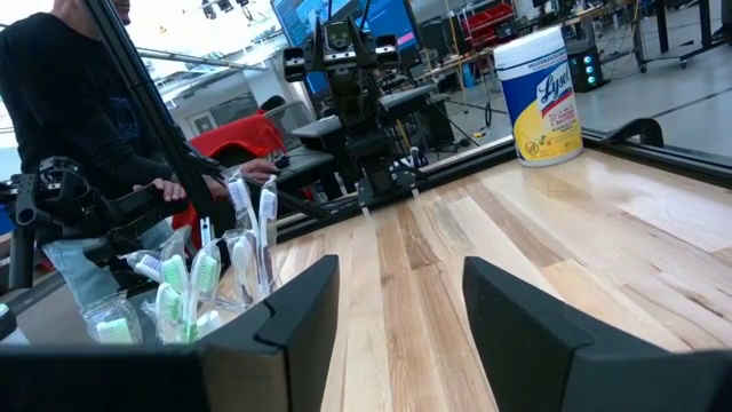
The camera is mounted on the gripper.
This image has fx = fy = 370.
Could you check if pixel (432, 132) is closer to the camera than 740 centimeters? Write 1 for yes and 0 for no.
1

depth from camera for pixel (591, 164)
58.9 centimeters

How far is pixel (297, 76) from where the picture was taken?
57.2 centimeters

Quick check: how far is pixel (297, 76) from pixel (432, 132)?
400.1 centimeters

